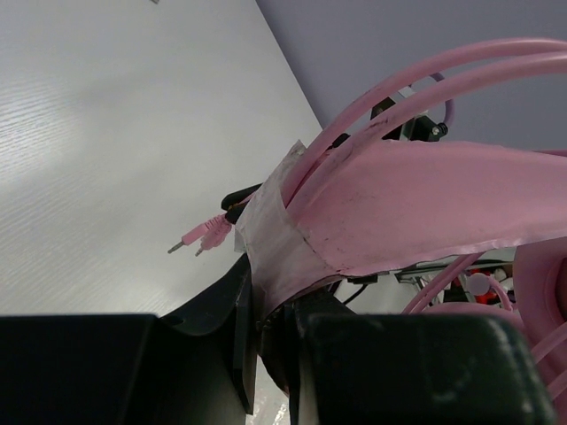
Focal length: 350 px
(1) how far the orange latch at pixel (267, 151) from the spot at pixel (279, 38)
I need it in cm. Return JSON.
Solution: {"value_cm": null}
